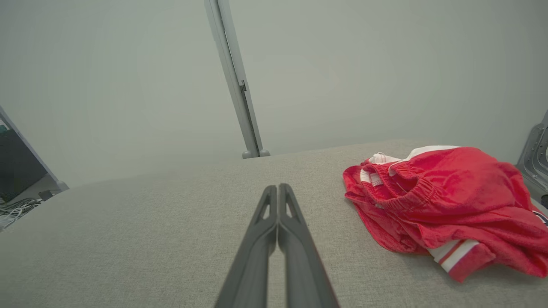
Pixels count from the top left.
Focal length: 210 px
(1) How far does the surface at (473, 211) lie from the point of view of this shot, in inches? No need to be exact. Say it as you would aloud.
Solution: Eight inches.
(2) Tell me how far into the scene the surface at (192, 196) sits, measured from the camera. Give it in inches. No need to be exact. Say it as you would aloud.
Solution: Sixteen inches.
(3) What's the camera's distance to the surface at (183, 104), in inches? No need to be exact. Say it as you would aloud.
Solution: Thirty-one inches.
